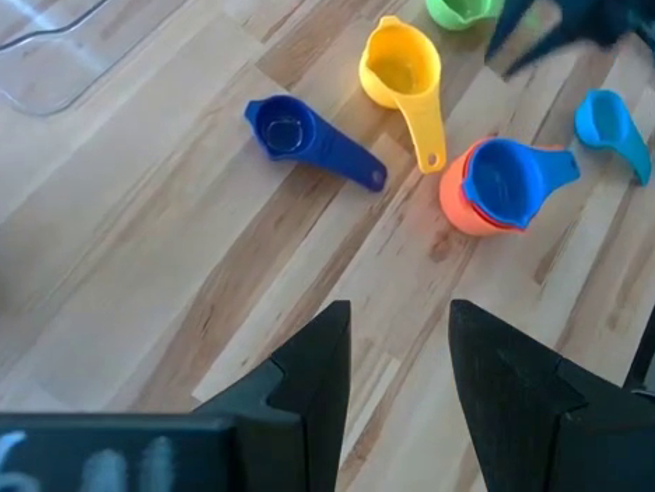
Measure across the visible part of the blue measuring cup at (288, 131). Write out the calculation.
Real size ≈ 10.7 cm
Opposite edges: (249, 102), (353, 180)
Size in the image = √((353 − 249)² + (180 − 102)²) = 130 px
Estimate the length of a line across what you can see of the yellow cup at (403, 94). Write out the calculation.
Real size ≈ 6.1 cm
Opposite edges: (371, 97), (438, 92)
Size in the image = √((438 − 371)² + (97 − 92)²) = 67 px
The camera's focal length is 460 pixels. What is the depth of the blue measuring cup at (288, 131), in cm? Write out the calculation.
Depth = focal length × real size / size in the image = 460 × 10.7 / 130 = 37.9 cm
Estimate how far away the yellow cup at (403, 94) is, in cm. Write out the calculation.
Depth = focal length × real size / size in the image = 460 × 6.1 / 67 = 41.9 cm
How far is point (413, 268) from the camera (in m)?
0.42
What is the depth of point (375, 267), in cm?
40.6
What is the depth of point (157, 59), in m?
0.37
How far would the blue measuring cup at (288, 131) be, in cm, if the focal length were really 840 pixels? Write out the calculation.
Depth = focal length × real size / size in the image = 840 × 10.7 / 130 = 69.1 cm
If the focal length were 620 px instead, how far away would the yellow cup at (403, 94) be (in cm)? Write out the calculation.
Depth = focal length × real size / size in the image = 620 × 6.1 / 67 = 56.4 cm
